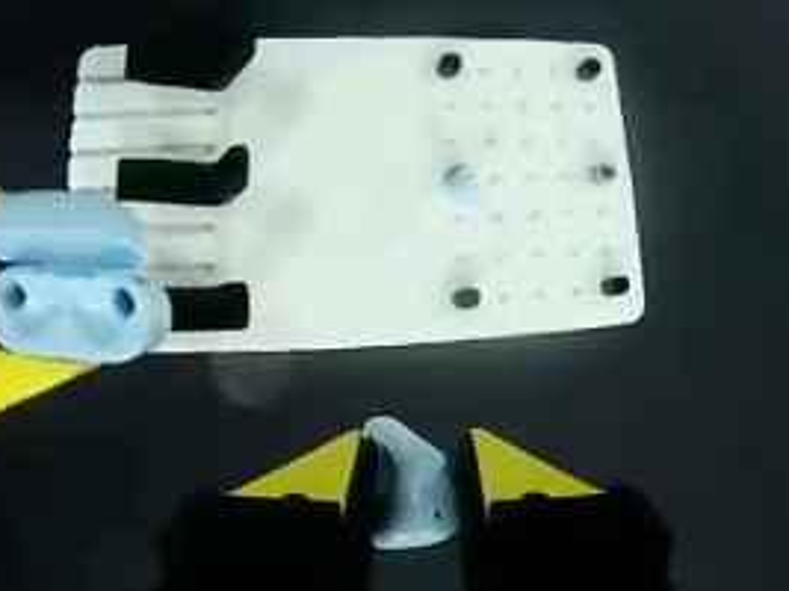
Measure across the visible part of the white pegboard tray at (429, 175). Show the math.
Physical span ≈ 15.6 cm
Opposite edges: (348, 39), (360, 346)
Apparent span = √((360 - 348)² + (346 - 39)²) = 307 px
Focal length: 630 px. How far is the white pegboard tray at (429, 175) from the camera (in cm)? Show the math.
Depth = focal length × physical span / apparent span = 630 × 15.6 / 307 = 32.0 cm
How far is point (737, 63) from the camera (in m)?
0.37
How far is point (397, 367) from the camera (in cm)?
29.7
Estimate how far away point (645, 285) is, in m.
0.33
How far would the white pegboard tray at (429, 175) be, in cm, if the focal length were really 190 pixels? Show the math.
Depth = focal length × physical span / apparent span = 190 × 15.6 / 307 = 9.7 cm
